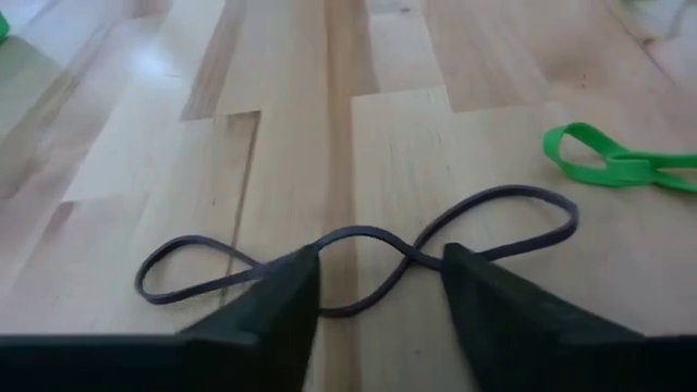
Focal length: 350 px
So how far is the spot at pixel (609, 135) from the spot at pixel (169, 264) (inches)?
About 5 inches
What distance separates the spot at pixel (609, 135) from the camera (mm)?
About 88 millimetres
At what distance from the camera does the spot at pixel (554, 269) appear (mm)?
About 74 millimetres
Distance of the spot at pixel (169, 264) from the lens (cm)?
About 9 centimetres
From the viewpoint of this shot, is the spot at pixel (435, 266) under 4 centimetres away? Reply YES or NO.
NO
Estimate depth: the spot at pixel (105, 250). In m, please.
About 0.09 metres
